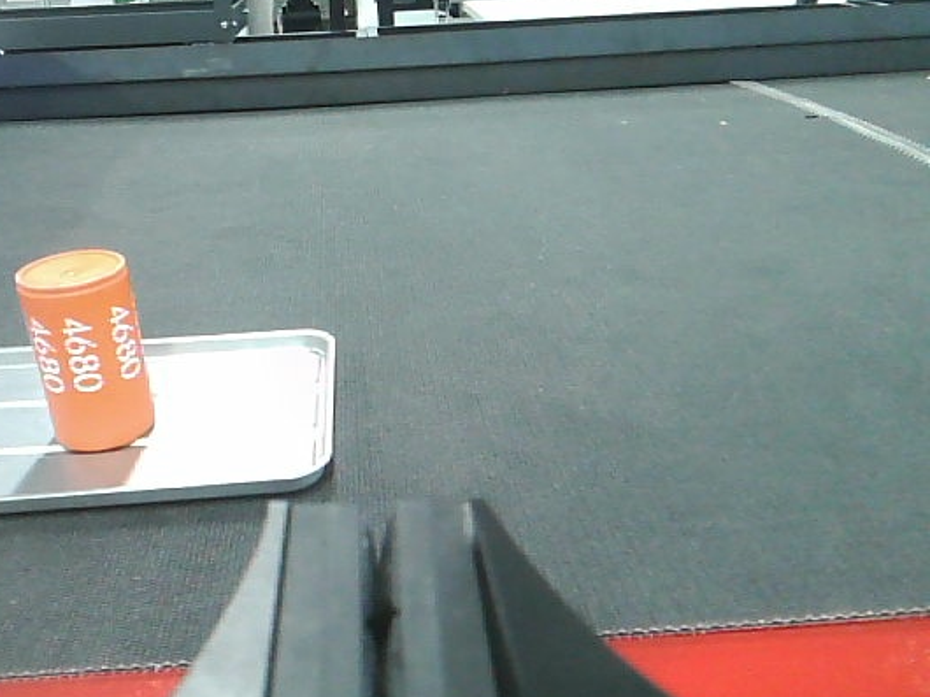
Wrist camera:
> longest dimension the orange capacitor
In millimeters, please.
About 92 mm.
> What depth would a depth sensor at the camera report for the silver tray in millimeters?
Its depth is about 410 mm.
